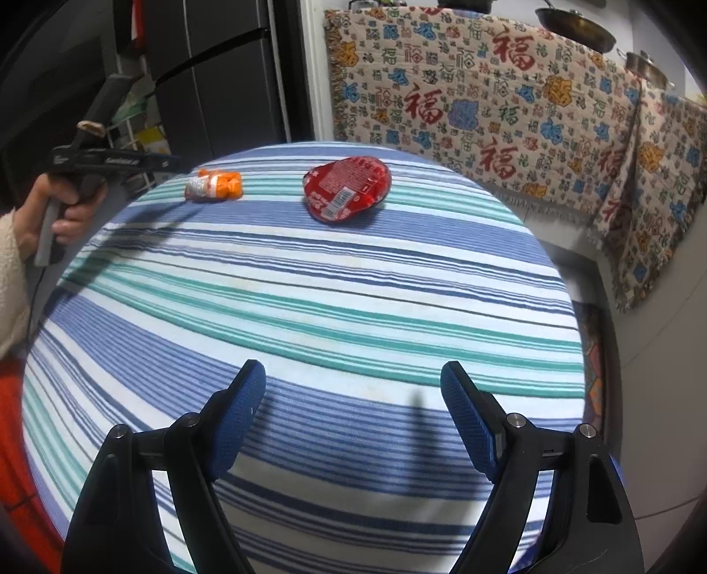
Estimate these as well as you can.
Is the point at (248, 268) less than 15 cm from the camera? Nope.
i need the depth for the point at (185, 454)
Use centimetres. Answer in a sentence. Measured from the camera, the point at (185, 454) is 5.5 cm away.
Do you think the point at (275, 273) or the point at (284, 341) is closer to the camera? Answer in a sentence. Of the point at (275, 273) and the point at (284, 341), the shallower in depth is the point at (284, 341).
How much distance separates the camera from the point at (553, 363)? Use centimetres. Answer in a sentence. Seen from the camera, the point at (553, 363) lies at a depth of 15.1 cm.
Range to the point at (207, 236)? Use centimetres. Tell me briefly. The point at (207, 236) sits 26.5 cm from the camera.
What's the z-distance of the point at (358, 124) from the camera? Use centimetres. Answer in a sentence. The distance from the camera to the point at (358, 124) is 77.5 cm.
